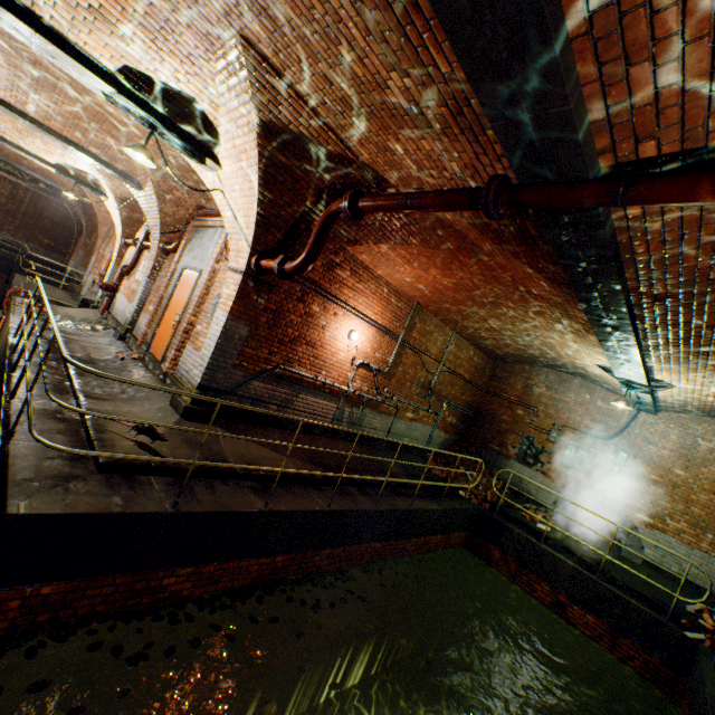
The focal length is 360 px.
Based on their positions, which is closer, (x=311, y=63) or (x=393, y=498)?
(x=311, y=63)

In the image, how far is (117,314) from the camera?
453 inches

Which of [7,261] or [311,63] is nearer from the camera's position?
[311,63]

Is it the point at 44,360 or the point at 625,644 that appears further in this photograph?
the point at 625,644

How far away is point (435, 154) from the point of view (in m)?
3.78

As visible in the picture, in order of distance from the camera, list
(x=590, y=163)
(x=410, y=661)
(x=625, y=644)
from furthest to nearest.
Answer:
1. (x=410, y=661)
2. (x=625, y=644)
3. (x=590, y=163)

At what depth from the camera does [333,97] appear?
3.74 metres

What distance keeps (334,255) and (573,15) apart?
5.67m

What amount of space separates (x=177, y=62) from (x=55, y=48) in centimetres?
145

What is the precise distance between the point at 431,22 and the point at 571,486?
470 inches

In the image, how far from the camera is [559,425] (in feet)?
37.4

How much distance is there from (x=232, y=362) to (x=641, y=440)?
11.0 m

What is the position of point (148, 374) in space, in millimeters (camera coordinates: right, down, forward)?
(-4342, 359, 7410)

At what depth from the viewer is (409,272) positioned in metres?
7.80

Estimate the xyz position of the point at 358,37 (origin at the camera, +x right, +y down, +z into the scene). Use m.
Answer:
(0.00, -2.51, 2.80)

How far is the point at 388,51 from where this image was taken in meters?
2.76

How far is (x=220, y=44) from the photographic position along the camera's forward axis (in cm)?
365

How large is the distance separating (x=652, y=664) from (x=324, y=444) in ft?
25.9

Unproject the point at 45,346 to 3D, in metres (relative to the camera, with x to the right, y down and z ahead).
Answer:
(-6.85, -0.23, 7.85)

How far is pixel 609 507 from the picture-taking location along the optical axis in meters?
9.86

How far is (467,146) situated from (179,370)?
631 centimetres

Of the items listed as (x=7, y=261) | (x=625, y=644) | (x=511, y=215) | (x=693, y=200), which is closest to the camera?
(x=693, y=200)

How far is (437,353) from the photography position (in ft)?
35.3
